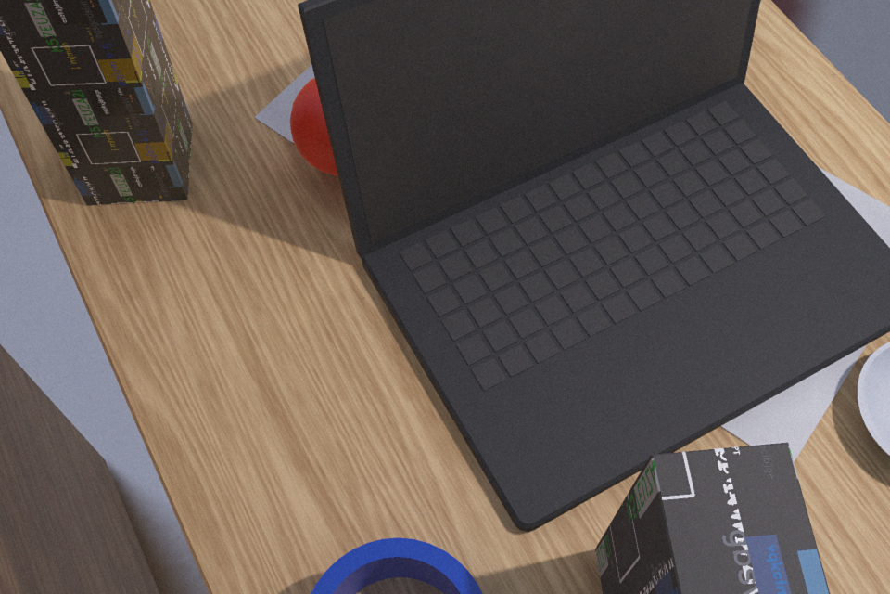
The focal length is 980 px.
What's the camera depth reading for the point at (581,560)? Roughly is fine. Reply in plain English.
Along the camera's viewing axis, the point at (581,560) is 56 centimetres out.

Find the depth of the laptop at pixel (587,225). Roughly is fine. Reply in plain English.
Looking through the camera, the laptop at pixel (587,225) is about 65 centimetres away.

Which would the camera see as farther away: the point at (39,204) or the point at (680,163)? Reply in plain English.
Of the point at (39,204) and the point at (680,163), the more distant from the viewpoint is the point at (39,204).

The point at (356,229): less than 100 centimetres from camera?
Yes.

